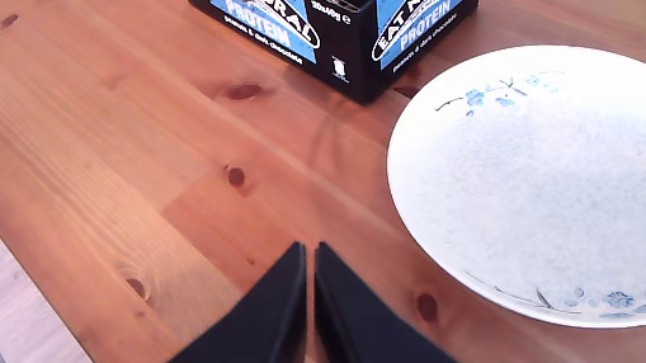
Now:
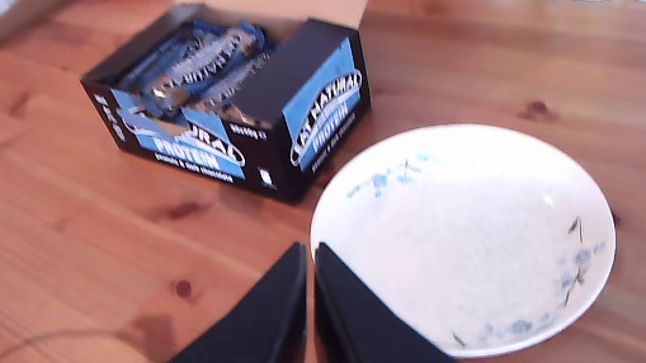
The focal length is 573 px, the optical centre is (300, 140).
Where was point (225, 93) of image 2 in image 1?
out of view
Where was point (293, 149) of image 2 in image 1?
[378, 42]
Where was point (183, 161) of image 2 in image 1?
[252, 30]
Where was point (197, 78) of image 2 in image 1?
out of view
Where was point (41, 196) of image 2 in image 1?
[94, 47]
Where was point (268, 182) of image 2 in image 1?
[341, 73]
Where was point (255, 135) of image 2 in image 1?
[338, 17]
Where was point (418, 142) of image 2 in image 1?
[530, 61]
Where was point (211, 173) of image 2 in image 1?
[280, 50]
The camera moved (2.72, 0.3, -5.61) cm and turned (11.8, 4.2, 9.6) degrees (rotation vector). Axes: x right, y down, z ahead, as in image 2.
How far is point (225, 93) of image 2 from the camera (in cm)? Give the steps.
Same point in image 1: out of view, so can't triangulate
Depth by eye ≈ 47.9 cm
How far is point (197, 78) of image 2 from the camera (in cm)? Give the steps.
Same point in image 1: out of view, so can't triangulate
Depth by eye ≈ 50.3 cm
